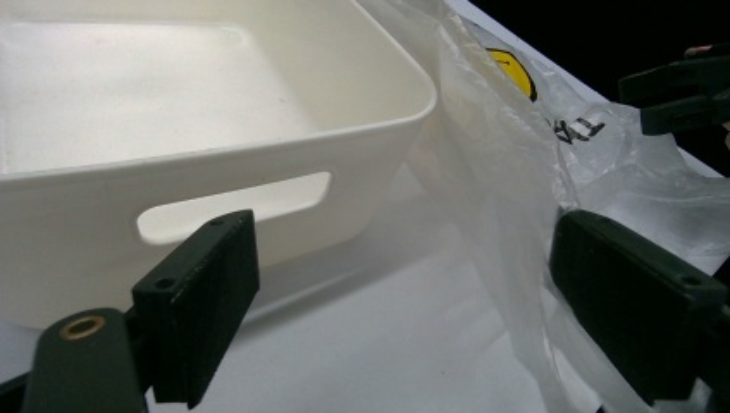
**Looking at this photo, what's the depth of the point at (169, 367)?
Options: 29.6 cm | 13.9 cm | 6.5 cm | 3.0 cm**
6.5 cm

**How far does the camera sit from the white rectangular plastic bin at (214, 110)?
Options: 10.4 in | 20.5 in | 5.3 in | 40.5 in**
10.4 in

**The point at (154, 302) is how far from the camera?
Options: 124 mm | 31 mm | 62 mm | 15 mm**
62 mm

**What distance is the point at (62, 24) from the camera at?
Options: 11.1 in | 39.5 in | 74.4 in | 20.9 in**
11.1 in

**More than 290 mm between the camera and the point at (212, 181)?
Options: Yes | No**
No

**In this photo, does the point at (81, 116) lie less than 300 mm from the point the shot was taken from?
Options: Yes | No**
Yes

